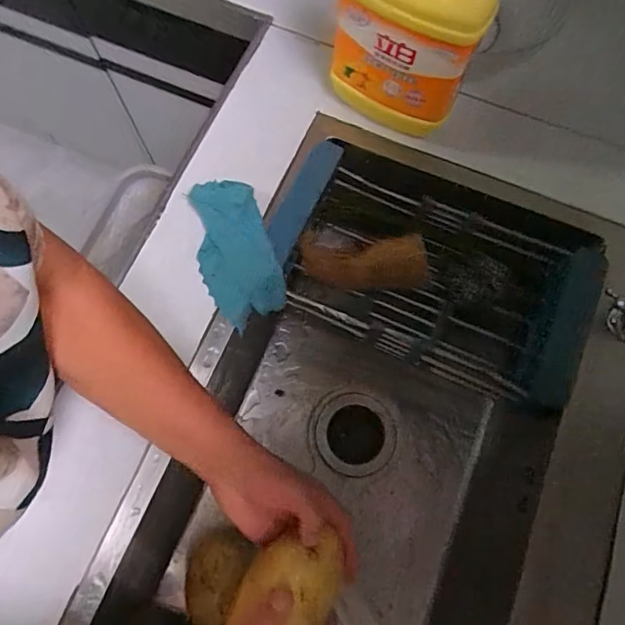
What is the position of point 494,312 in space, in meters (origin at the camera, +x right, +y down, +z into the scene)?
(0.229, 0.001, 0.618)

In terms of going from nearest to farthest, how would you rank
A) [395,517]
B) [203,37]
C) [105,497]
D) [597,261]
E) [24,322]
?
[24,322] < [105,497] < [597,261] < [395,517] < [203,37]

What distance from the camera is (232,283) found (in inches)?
21.06

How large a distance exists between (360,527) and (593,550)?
27.2 centimetres

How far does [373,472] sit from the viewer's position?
67.1cm

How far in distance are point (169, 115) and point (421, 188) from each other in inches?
27.16

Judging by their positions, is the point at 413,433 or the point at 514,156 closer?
the point at 514,156

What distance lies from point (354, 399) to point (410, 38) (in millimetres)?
449

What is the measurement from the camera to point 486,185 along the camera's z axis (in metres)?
0.585

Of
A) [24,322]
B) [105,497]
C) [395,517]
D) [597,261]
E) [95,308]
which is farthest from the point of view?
[395,517]

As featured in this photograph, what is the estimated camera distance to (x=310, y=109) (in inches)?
23.99

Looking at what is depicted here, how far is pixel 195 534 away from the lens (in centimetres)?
63.6

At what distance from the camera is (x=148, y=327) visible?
389mm

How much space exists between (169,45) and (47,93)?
493 mm

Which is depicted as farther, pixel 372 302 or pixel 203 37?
pixel 203 37

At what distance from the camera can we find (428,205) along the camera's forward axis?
2.005 feet

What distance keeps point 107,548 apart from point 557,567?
0.431 m

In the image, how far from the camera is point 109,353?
35.9cm

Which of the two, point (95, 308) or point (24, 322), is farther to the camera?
point (95, 308)

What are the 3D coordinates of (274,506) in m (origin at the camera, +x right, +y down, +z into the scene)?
(-0.030, 0.155, 0.392)

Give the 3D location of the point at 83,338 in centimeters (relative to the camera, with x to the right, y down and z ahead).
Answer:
(-16.3, 1.9, 35.0)

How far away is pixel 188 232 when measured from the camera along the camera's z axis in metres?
0.558

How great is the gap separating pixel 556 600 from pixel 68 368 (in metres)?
0.478
